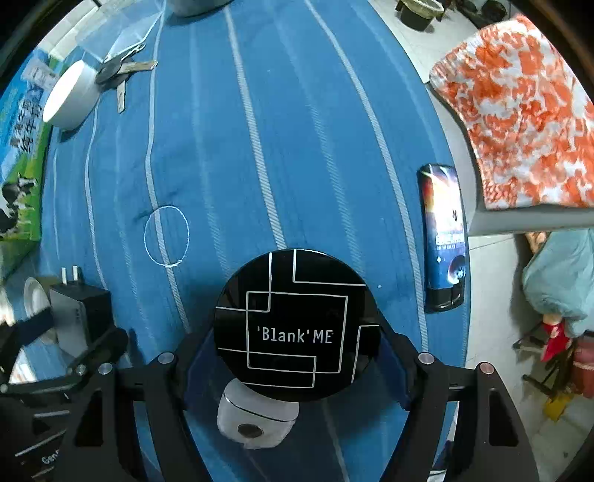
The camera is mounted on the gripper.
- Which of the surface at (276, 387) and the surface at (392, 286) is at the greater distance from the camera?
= surface at (392, 286)
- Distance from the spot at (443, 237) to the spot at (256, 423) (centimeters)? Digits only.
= 13.5
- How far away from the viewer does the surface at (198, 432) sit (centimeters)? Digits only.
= 12.2
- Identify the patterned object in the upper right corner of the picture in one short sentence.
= It is an orange and white floral cloth or cushion on a chair.
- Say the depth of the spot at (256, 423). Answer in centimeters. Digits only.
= 8.9
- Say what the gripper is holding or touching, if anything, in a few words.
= A round black disc with white lines
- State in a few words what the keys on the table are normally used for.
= Opening locks
